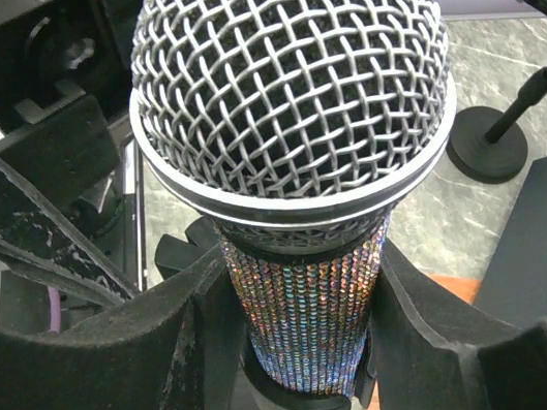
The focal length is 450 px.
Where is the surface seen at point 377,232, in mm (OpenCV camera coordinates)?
(22, 6, 95)

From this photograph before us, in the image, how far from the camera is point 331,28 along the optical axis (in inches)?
2.49

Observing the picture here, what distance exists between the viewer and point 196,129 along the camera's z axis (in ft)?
0.231

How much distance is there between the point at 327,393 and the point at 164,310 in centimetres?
7.8

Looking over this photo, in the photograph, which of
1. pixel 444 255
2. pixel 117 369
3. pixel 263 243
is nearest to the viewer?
pixel 117 369

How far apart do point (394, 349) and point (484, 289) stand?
0.411m

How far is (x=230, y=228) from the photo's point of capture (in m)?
0.082

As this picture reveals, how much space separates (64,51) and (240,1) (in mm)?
114

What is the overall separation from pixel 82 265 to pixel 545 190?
0.480 metres

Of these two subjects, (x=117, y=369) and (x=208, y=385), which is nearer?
(x=117, y=369)

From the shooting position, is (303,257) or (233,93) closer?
(233,93)

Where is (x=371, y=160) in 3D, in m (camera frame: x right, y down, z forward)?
(0.016, -0.007, 0.069)

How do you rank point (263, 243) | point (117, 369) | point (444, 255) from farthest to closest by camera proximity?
point (444, 255)
point (263, 243)
point (117, 369)

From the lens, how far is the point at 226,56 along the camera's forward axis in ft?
0.213

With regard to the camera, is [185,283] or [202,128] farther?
[185,283]

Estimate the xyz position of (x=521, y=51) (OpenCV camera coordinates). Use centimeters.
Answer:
(37.1, -23.1, 62.2)

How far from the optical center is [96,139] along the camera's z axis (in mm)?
183

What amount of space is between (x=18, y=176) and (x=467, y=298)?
0.447 meters

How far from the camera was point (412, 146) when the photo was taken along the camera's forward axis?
0.233 ft

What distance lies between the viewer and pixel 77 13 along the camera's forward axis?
151 millimetres

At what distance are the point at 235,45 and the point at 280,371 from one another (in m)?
0.100

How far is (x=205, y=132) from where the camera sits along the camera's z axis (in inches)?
2.76

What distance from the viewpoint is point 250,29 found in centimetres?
6.4
